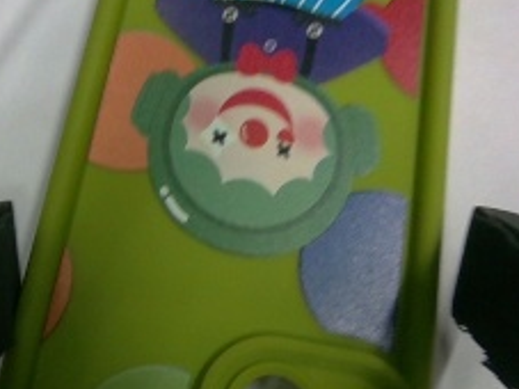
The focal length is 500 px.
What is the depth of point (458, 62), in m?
0.116
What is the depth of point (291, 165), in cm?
9.7
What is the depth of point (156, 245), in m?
0.093
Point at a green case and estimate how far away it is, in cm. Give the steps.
Position in the image: (218, 364)
Opposite edges: (48, 198), (439, 223)
Apparent span = sqrt((439 - 48)^2 + (223 - 198)^2) = 392 px
Actual span ≈ 7.4 cm
Depth = focal length * actual span / apparent span = 500 * 7.4 / 392 = 9.4 cm
